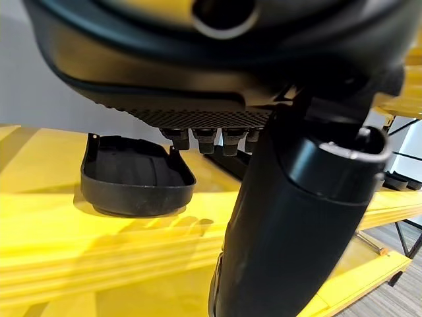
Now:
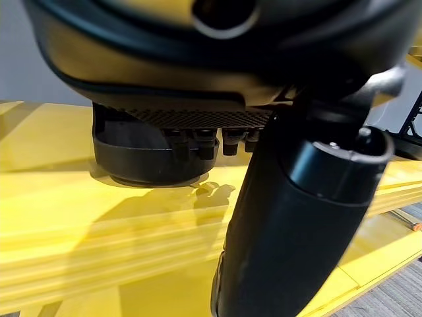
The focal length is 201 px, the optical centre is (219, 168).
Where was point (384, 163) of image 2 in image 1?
on the gripper
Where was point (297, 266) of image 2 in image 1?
on the gripper
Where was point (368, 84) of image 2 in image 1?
moved
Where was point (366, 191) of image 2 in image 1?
on the gripper
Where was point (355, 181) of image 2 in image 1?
on the gripper
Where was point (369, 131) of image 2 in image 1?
on the gripper
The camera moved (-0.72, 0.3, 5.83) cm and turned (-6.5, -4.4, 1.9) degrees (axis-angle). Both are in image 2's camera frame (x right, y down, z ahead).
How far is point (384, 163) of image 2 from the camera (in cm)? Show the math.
Same point in image 1: it moves with the camera, so can't triangulate
Estimated depth ≈ 5.2 cm
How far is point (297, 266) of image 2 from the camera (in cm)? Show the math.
Same point in image 1: it moves with the camera, so can't triangulate
Estimated depth ≈ 6.6 cm
